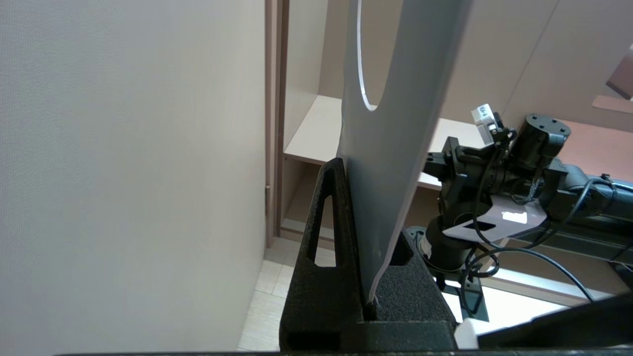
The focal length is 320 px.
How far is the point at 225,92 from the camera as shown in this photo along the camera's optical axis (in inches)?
23.91

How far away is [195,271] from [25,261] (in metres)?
0.347

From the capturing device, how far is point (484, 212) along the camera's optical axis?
47.4 centimetres

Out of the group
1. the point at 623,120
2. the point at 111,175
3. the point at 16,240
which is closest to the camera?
the point at 16,240

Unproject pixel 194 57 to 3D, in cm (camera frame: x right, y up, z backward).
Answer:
(-18.3, 18.9, -47.5)

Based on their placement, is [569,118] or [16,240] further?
[569,118]

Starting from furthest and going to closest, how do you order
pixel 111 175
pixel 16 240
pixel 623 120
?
pixel 623 120 > pixel 111 175 > pixel 16 240

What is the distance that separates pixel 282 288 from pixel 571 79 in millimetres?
1361

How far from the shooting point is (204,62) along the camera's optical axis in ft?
1.668

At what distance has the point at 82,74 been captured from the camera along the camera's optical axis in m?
0.287

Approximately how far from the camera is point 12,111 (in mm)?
233

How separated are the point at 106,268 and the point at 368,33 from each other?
1167mm

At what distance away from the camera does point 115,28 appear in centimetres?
31.6

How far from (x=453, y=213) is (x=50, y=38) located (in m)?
0.515

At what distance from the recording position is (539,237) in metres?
0.487

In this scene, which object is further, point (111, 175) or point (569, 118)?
point (569, 118)

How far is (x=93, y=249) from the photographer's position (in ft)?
1.084

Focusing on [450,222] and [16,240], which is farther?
[450,222]

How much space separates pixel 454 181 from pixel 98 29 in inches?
17.74

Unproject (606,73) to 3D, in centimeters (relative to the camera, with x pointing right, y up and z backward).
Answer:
(108.8, 41.6, -119.1)

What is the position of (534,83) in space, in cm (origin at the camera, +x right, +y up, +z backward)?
(86.4, 40.0, -125.8)

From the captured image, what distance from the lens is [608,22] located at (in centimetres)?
109.8

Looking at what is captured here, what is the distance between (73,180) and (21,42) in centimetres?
11.9
